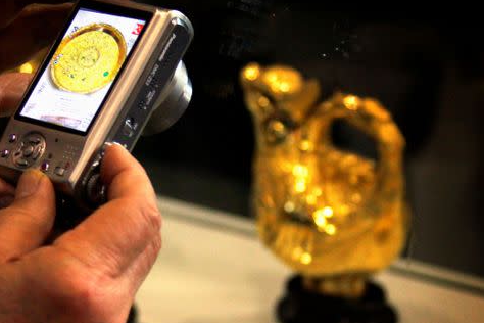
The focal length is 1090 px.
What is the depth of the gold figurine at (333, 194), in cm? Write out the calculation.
Edges: (297, 70), (319, 292)
Physical span ~ 19.0 cm
Apparent span = sqrt((319 - 297)**2 + (292 - 70)**2) = 223 px
Distance from the camera = focal length * physical span / apparent span = 1090 * 19.0 / 223 = 92.9 cm
